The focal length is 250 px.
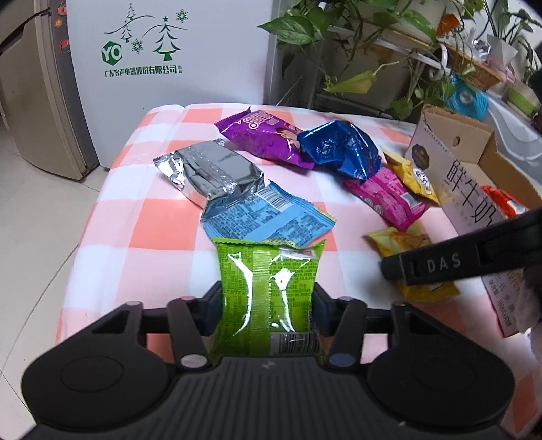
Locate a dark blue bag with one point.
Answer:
[339,149]

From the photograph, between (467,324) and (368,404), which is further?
(467,324)

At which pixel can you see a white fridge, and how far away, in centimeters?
(169, 51), 34.2 centimeters

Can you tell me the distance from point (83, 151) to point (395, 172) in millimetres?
804

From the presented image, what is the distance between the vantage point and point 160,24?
30.3 centimetres

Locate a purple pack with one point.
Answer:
(261, 139)

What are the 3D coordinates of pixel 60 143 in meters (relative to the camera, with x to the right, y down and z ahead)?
(-0.607, -0.246, 0.518)

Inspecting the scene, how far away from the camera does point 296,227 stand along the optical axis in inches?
7.37

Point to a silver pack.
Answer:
[213,173]

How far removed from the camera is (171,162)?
0.22 m

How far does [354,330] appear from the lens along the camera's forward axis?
0.247 ft

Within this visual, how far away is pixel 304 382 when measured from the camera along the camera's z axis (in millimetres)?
52

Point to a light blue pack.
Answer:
(268,220)

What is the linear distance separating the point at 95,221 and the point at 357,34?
0.42 m

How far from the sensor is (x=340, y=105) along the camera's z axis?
0.59 meters

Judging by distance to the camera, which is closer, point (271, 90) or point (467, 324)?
point (467, 324)

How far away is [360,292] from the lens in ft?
0.57

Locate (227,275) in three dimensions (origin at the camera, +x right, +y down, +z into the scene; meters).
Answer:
(-0.024, 0.027, 0.141)

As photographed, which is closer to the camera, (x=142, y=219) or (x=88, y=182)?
(x=142, y=219)

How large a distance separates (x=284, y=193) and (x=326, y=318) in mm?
127

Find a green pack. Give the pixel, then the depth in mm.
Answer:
(268, 294), 136 mm

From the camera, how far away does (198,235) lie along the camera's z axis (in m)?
0.19

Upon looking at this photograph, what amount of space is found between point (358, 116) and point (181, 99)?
334 millimetres
